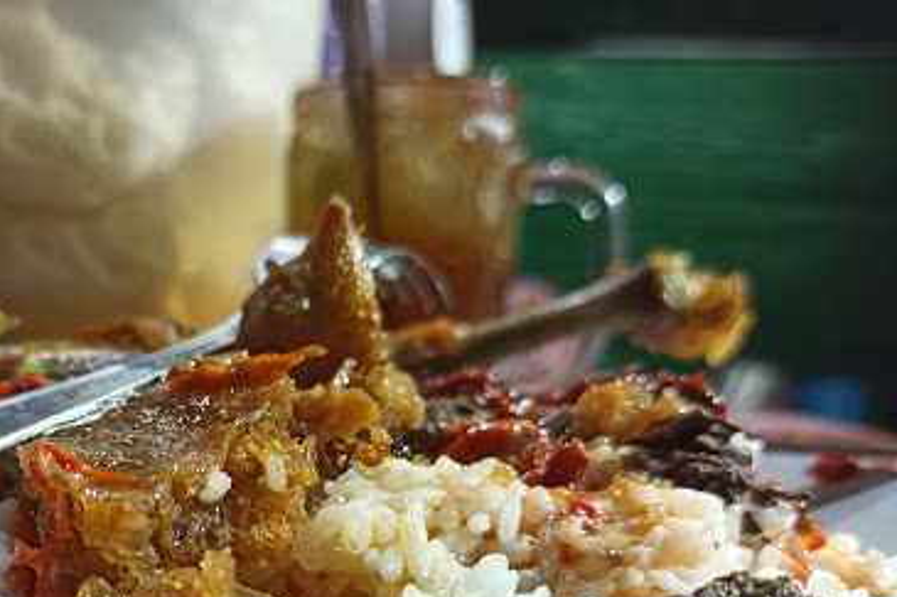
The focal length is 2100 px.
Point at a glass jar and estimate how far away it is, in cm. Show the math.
Location: (441, 178)
Edge pixels: (296, 128), (622, 237)
Apparent size = √((622 - 296)² + (237 - 128)²) = 344 px
Physical size ≈ 10.3 cm
Distance = focal length × physical size / apparent size = 2100 × 10.3 / 344 = 62.9 cm
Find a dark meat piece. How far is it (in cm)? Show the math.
Location: (704, 460)
Edge pixels: (640, 436), (804, 499)
Apparent size = √((804 - 640)² + (499 - 436)²) = 176 px
Physical size ≈ 3.3 cm
Distance = focal length × physical size / apparent size = 2100 × 3.3 / 176 = 39.4 cm
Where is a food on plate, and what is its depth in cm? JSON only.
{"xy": [352, 558], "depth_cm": 35.0}
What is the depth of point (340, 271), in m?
0.402
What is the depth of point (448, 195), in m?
0.624
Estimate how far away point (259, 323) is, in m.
0.407
